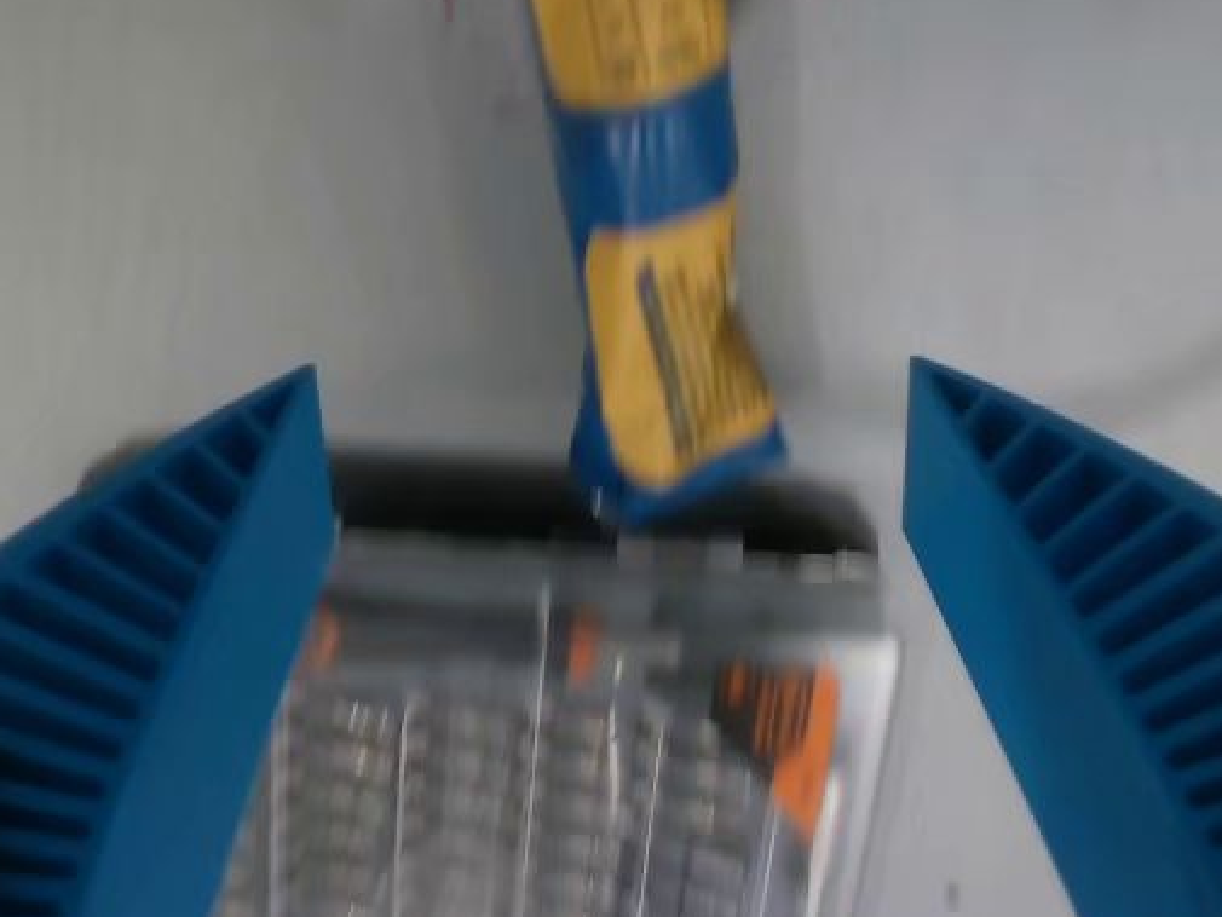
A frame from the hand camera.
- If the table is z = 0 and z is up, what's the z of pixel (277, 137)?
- Its height is 0.0 cm.
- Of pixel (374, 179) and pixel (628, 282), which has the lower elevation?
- Pixel (374, 179) is lower.
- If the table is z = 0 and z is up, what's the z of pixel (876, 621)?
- Its height is 1.9 cm.
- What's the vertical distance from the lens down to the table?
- It's 26.9 cm up.
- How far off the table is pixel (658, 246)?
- It's 3.4 cm up.
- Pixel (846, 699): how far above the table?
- It's 2.5 cm up.
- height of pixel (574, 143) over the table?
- Its height is 2.8 cm.
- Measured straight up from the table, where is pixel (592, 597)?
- It's 1.7 cm up.
